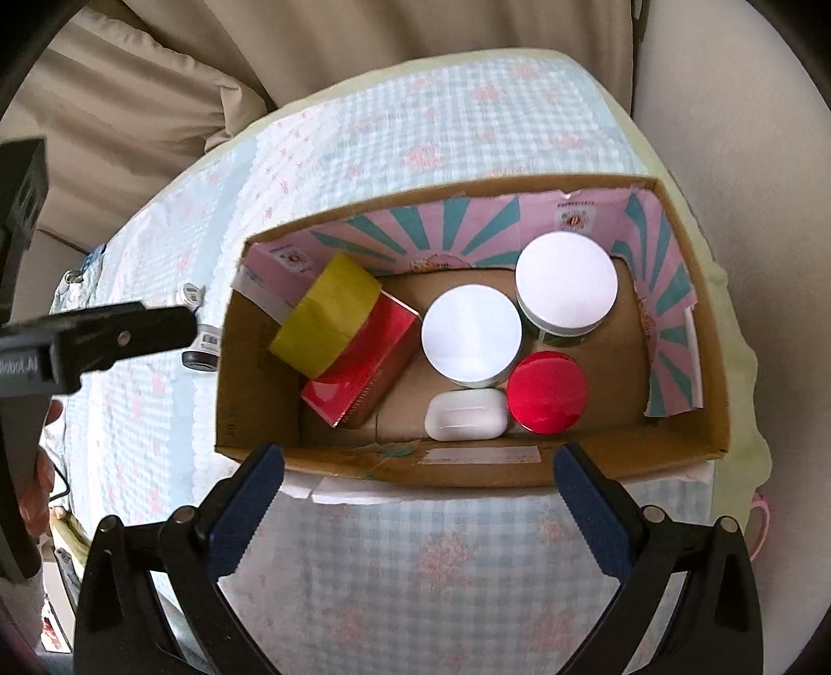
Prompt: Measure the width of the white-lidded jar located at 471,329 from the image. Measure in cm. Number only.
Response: 7

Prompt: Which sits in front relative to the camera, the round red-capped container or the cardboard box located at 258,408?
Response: round red-capped container

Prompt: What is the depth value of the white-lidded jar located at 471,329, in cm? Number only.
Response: 21

